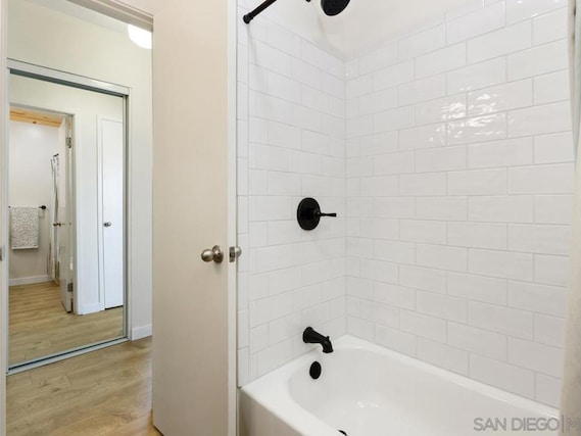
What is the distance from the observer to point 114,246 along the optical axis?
318cm

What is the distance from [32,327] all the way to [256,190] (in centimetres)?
284

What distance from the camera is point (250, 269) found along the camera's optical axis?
125 centimetres

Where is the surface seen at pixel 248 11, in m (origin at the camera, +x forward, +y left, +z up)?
(1.22, 0.18, 0.86)

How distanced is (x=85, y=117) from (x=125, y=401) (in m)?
2.65

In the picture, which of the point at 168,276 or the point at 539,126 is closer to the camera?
the point at 539,126

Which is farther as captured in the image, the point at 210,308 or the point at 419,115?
the point at 419,115

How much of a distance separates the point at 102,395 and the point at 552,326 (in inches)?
92.7

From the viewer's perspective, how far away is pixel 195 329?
127 centimetres

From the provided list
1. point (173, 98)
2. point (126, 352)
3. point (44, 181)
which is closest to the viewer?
point (173, 98)

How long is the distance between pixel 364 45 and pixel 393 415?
1919 millimetres

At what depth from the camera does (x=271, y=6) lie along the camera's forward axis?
1329 mm

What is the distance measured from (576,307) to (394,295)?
3.53ft

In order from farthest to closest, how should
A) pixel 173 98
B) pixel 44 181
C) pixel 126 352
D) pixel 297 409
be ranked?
pixel 44 181, pixel 126 352, pixel 173 98, pixel 297 409

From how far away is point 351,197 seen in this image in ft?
5.65

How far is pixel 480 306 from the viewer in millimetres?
1300

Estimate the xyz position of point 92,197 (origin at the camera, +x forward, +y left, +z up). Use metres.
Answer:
(3.01, 2.09, 0.21)

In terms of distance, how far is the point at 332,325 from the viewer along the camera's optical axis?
65.2 inches

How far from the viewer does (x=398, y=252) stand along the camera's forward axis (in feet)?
5.09

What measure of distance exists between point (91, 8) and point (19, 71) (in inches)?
50.5

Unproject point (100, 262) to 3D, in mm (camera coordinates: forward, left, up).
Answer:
(3072, 2037, -482)

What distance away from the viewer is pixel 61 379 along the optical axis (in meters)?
1.94

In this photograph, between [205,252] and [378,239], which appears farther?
[378,239]
